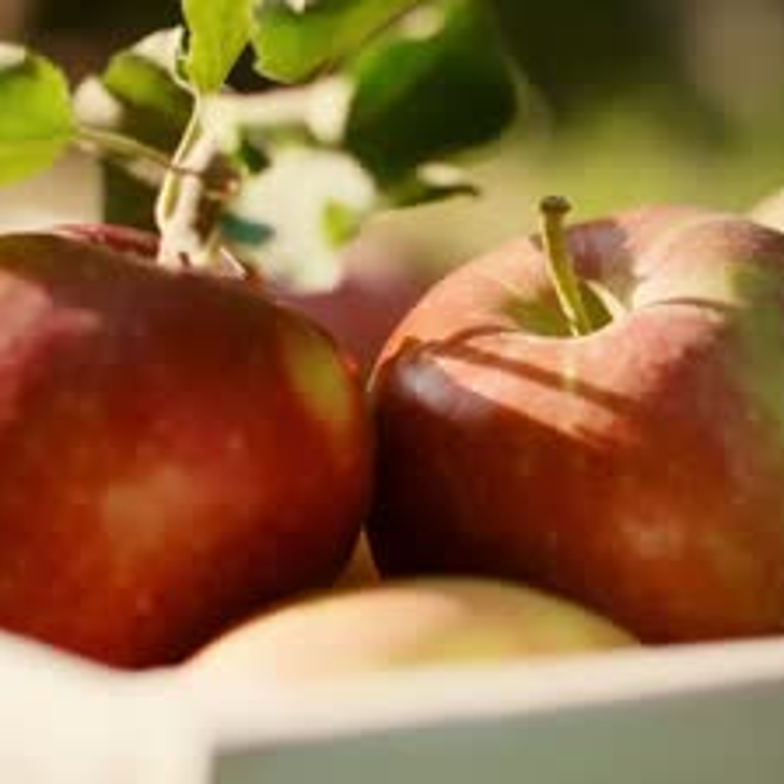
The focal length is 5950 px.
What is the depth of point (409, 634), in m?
0.730
